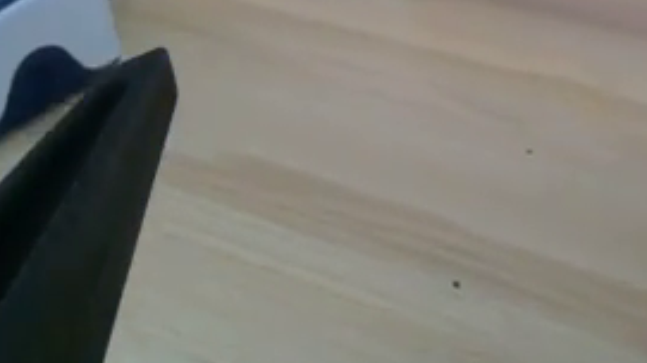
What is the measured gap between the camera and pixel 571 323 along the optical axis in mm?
298

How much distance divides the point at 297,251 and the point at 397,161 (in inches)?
3.02

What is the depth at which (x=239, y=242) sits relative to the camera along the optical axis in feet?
1.12

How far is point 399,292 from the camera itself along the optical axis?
31.4cm

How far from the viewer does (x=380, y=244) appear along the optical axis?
1.106ft

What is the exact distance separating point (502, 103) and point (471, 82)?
27 mm

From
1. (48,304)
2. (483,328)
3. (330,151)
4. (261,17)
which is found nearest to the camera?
(48,304)

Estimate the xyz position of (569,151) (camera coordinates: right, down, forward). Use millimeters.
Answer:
(125, -15, 384)

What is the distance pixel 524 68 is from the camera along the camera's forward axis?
1.469ft

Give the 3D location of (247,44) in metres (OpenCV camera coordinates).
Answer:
(-0.045, -0.084, 0.477)

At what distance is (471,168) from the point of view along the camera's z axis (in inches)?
14.82

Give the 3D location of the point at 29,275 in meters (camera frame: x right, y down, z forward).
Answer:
(-0.028, 0.009, 0.082)

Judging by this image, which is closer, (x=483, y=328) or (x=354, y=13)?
(x=483, y=328)

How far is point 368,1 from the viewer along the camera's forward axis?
519 millimetres

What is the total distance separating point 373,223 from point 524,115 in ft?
0.39

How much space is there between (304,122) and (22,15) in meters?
0.14

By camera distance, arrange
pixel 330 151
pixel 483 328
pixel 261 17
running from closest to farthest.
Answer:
1. pixel 483 328
2. pixel 330 151
3. pixel 261 17

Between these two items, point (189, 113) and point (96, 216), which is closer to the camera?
point (96, 216)

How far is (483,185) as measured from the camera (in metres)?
0.37

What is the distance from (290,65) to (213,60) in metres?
0.04

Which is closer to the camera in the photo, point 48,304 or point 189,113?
point 48,304

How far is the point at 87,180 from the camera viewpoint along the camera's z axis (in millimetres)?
94

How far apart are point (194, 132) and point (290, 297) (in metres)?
0.13
